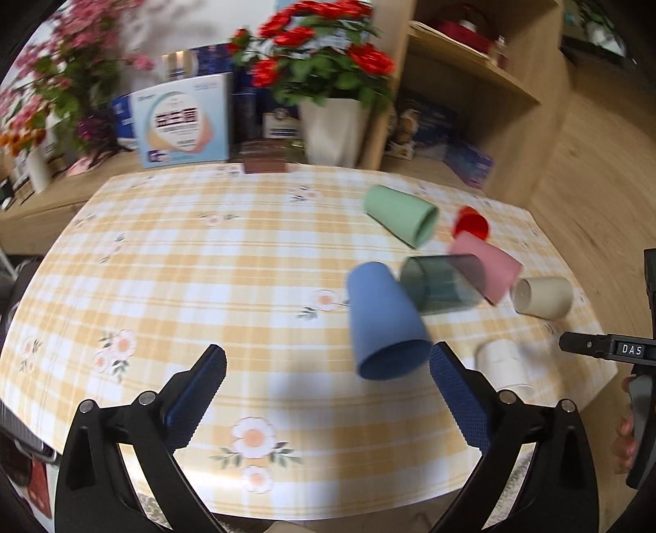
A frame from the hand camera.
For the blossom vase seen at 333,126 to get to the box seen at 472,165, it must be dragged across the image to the right.
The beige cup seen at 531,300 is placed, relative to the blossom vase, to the right in this shot.
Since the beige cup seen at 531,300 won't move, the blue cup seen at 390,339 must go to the right in the image to meet it.
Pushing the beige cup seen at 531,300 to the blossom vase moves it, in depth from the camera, farther
